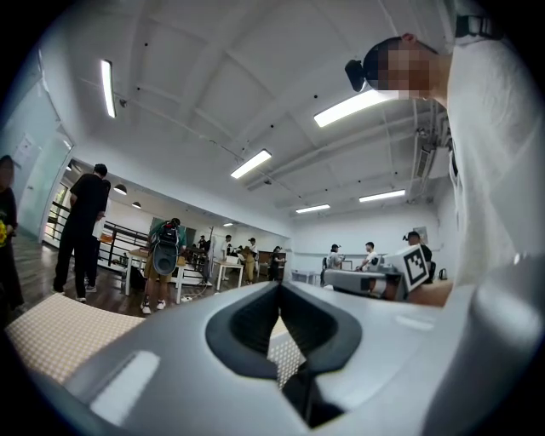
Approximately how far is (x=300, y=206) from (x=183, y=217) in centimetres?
588.1

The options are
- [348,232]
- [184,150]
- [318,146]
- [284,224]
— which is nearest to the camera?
[318,146]

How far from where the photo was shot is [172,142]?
2.664 metres

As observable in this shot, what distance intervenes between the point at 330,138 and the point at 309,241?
12.096ft

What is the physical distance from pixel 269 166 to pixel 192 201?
7.422 feet

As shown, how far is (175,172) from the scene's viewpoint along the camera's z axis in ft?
9.046

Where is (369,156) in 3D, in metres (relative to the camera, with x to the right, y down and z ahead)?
(2.096, -1.355, 2.316)

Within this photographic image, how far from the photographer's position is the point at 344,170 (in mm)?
2906

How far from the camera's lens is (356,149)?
212.8 cm

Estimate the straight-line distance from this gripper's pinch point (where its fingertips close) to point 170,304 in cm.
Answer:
264.0

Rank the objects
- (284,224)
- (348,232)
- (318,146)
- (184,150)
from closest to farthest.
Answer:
(318,146), (184,150), (348,232), (284,224)

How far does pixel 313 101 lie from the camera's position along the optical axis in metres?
1.667

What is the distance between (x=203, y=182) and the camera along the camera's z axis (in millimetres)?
3274

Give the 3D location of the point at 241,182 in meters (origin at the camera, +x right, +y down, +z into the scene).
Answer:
(-1.086, -1.139, 4.072)

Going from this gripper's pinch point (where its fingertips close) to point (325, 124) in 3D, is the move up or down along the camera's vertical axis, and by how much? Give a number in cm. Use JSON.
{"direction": "up", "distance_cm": 123.4}

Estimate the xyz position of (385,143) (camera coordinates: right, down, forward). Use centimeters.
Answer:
(223.6, -149.3, 190.1)

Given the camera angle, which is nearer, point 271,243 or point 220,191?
point 220,191

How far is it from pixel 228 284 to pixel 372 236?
469.1 centimetres

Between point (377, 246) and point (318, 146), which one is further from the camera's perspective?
point (377, 246)

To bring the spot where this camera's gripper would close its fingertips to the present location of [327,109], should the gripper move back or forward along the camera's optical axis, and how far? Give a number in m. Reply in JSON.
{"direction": "forward", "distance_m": 1.074}

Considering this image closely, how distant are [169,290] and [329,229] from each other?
502.5 cm

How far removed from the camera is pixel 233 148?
2.944 m

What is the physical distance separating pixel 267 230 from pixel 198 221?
13.726ft

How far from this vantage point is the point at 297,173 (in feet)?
10.993

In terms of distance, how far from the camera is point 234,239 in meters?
5.586

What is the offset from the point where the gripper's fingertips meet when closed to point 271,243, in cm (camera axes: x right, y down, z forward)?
(-14.7, 108.5, 527.4)

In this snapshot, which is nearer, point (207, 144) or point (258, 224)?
point (207, 144)
